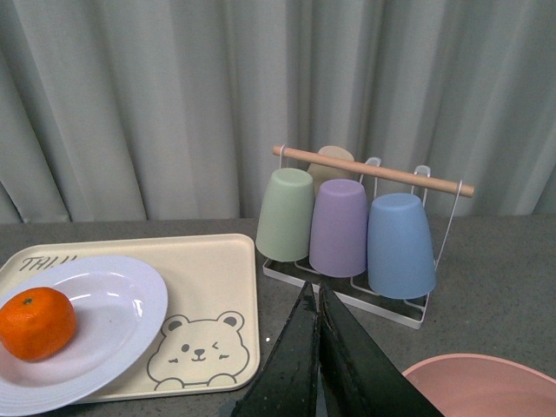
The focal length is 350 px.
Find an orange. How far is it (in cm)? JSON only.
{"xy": [37, 319], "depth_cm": 36.8}
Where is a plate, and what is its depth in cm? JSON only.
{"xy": [116, 293], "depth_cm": 48.1}
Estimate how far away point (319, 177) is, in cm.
47.7
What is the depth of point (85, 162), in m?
0.564
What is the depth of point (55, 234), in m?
0.617
